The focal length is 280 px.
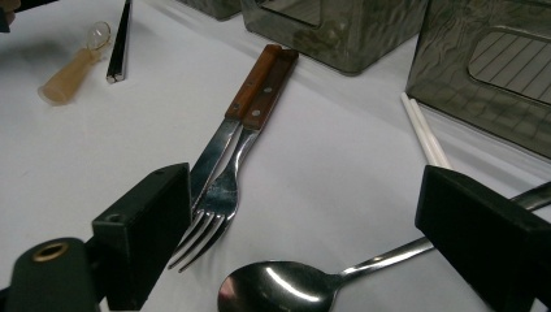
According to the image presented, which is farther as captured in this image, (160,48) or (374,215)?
(160,48)

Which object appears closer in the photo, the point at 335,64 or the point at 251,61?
the point at 335,64

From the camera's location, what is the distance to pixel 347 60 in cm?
22.1

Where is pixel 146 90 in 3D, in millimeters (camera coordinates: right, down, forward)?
(-115, -59, 251)

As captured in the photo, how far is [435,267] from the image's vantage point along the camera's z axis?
0.127m

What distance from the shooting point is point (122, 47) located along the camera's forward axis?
0.307 m

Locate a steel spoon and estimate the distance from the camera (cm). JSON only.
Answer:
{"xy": [293, 281], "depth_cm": 12.0}

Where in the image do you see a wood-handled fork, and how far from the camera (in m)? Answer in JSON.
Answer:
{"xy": [228, 189], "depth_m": 0.165}

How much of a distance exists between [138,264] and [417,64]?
192 mm

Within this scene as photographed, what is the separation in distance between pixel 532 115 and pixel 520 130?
0.037 ft

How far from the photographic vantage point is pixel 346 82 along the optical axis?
225 millimetres

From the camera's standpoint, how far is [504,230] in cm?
6.3

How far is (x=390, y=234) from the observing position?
0.140 meters

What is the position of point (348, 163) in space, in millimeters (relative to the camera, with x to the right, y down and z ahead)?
(45, 4, 172)

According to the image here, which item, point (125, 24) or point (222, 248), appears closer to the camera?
point (222, 248)

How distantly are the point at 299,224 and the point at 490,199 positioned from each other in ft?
0.303

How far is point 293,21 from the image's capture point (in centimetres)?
24.2

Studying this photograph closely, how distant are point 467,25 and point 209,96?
178 mm

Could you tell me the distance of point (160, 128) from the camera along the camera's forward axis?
8.44 inches
